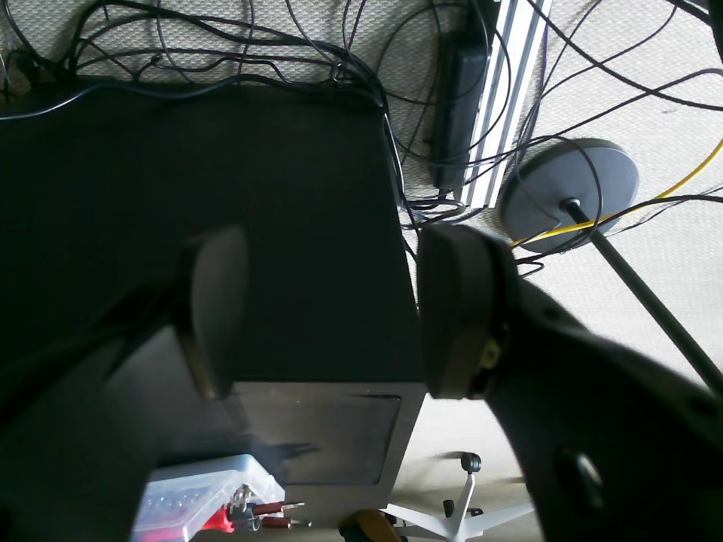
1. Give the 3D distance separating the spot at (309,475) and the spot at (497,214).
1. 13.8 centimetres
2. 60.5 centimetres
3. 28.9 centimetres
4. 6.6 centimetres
2
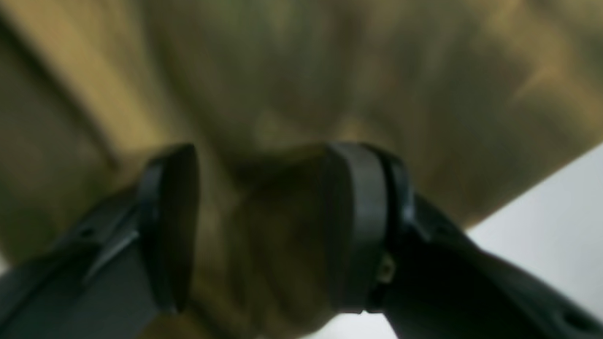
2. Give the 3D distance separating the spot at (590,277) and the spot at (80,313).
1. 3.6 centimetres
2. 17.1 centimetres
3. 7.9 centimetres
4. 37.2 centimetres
2
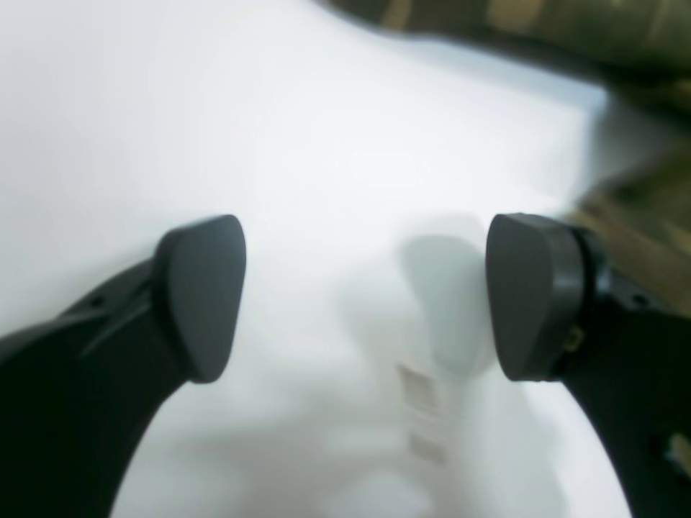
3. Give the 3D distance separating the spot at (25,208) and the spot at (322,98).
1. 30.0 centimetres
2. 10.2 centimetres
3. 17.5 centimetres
2
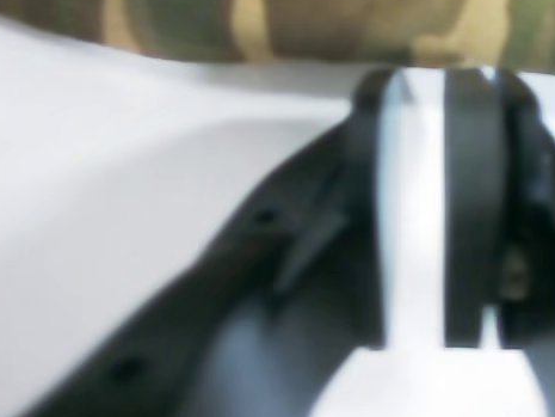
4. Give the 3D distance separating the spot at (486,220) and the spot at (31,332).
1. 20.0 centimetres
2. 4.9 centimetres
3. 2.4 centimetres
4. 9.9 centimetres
4
